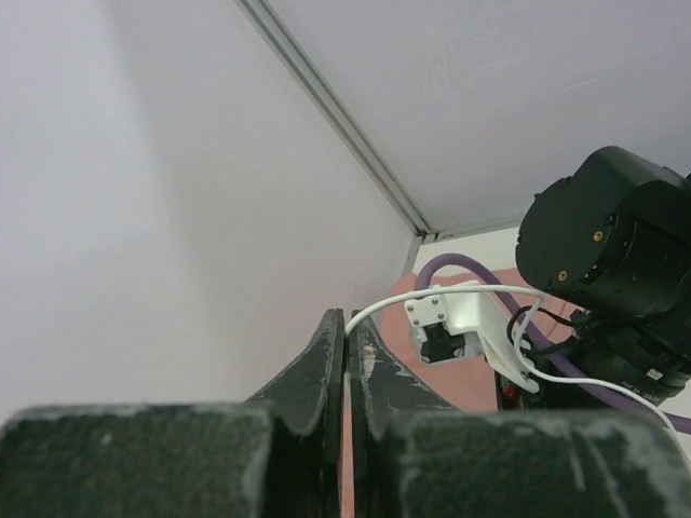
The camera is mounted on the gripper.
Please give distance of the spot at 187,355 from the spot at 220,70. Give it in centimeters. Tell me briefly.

The spot at 220,70 lies at a distance from the spot at 187,355 of about 39.3 centimeters.

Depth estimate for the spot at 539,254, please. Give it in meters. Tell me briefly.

Along the camera's viewing axis, the spot at 539,254 is 0.210 meters out.

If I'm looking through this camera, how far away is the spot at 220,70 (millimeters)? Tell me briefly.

Measured from the camera, the spot at 220,70 is 658 millimeters away.

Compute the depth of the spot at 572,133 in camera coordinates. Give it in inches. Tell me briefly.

From the lens, the spot at 572,133 is about 27.3 inches away.

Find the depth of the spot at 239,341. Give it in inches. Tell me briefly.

From the viewpoint of this photo, the spot at 239,341 is 24.0 inches away.

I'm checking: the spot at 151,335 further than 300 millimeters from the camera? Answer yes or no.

Yes.

